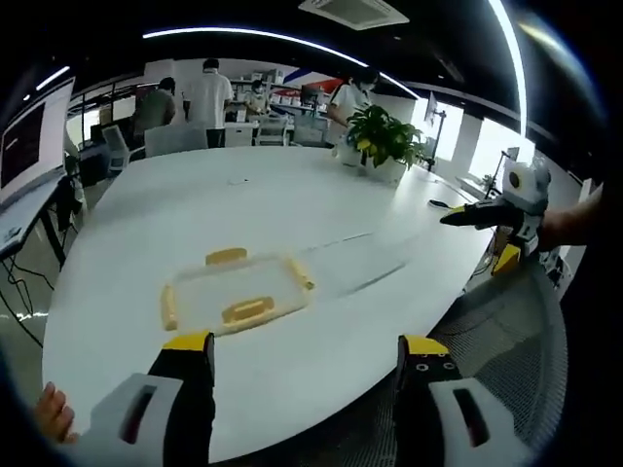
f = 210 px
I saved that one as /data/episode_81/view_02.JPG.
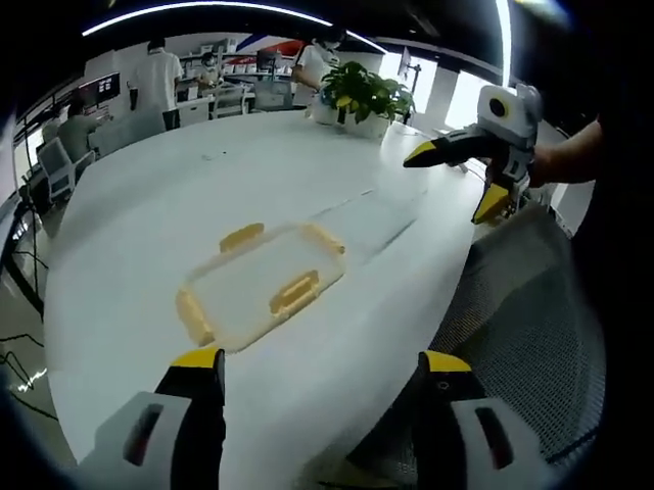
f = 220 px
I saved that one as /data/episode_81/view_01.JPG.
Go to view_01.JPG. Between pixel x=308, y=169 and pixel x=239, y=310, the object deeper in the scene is pixel x=308, y=169.
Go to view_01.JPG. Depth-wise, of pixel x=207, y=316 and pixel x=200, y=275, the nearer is pixel x=207, y=316.
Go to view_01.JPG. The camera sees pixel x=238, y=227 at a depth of 289 mm.
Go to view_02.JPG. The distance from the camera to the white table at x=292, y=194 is 554 mm.
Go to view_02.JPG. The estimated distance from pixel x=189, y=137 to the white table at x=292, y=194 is 1149 mm.
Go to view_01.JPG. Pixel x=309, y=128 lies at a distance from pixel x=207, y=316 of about 848 mm.
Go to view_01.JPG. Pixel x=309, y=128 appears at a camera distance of 799 mm.
